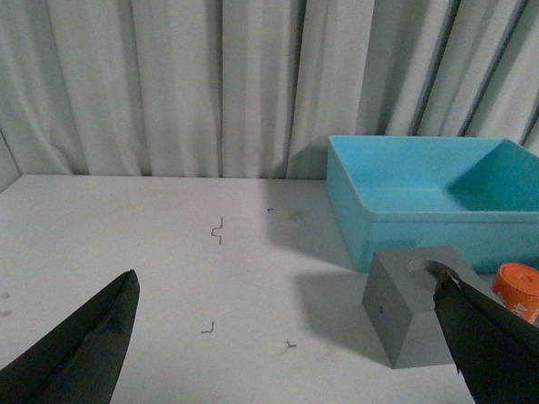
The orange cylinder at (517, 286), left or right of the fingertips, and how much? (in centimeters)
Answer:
right 25.6 cm
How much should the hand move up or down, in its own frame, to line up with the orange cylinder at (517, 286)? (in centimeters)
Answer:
down 18.1 cm
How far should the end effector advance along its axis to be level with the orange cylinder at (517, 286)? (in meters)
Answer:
0.184 m
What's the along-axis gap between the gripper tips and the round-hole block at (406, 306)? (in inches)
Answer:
6.2 in
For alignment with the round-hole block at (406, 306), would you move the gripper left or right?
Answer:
right
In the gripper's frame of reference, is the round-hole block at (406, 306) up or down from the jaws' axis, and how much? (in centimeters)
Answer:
down 17.9 cm
